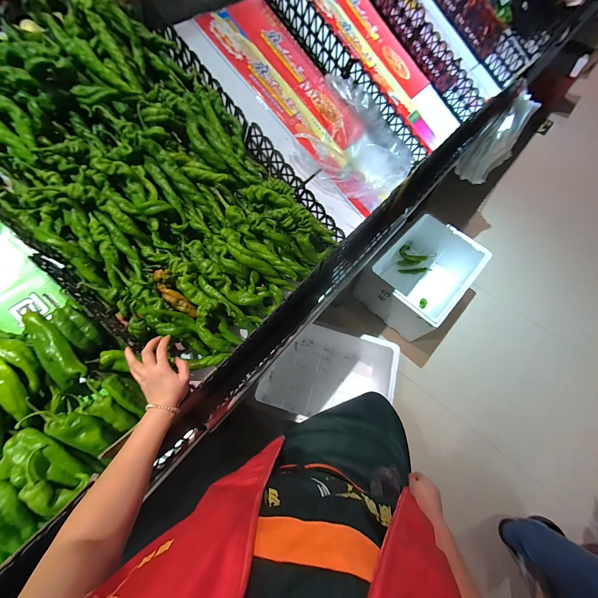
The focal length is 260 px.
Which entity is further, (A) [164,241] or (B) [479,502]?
(B) [479,502]

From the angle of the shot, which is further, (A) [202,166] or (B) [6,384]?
(A) [202,166]

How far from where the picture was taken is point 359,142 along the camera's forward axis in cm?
85.3

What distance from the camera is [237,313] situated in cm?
58.9

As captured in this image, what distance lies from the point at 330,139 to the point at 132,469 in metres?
0.953

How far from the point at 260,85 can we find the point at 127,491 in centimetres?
100.8

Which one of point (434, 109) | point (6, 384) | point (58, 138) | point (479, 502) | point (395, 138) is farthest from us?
point (479, 502)

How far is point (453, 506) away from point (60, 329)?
1.594 meters

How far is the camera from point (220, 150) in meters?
0.609

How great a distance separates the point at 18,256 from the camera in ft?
1.817

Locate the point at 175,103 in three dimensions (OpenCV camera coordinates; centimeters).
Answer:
(-26.9, -42.8, 56.9)

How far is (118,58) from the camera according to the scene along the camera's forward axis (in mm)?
553

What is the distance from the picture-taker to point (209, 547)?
0.699 feet

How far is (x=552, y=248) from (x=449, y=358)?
1.099 meters

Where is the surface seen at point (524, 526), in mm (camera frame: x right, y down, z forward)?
(927, 936, 1072)

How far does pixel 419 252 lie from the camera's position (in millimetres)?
1640

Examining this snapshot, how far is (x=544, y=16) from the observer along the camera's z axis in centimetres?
130.3

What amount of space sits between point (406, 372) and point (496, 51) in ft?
4.947

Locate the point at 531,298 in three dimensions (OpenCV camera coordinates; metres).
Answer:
(1.375, -0.001, 1.544)

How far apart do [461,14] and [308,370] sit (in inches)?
67.98

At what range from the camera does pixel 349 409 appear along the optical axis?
70.4 cm

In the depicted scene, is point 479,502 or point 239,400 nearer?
point 239,400

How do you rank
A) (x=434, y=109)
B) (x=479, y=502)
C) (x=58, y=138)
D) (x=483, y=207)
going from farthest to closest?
1. (x=483, y=207)
2. (x=479, y=502)
3. (x=434, y=109)
4. (x=58, y=138)
